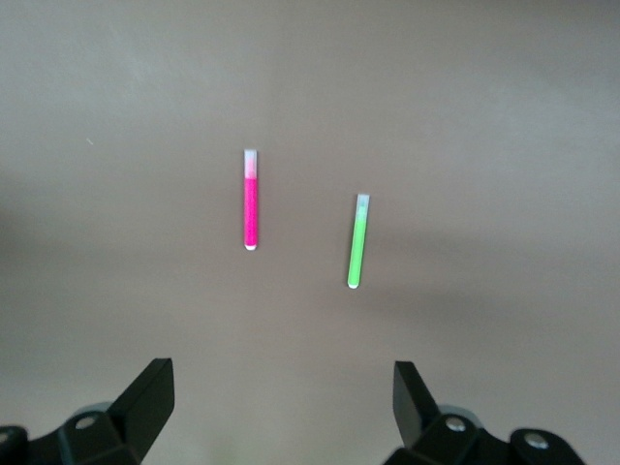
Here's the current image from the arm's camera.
**Which appears later when sweeping across the photo from left to right, the pink pen near (250, 199) or the green pen near (362, 198)?**
the green pen

**Put a dot at the midpoint of the green pen near (362, 198) and the pink pen near (250, 199): is the pink pen near (250, 199) to the dot's left or right?**
left

